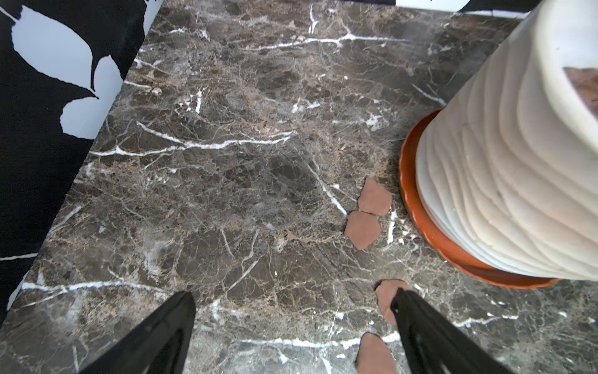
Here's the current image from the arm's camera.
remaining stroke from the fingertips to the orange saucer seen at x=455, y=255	10.8 cm
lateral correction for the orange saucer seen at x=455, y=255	right
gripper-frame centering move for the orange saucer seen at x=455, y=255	17.7 cm to the right, 8.3 cm down
